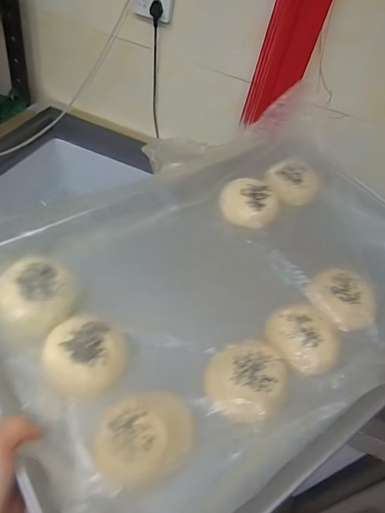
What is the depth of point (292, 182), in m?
0.60
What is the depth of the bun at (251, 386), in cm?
42.3
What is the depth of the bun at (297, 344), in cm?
46.9
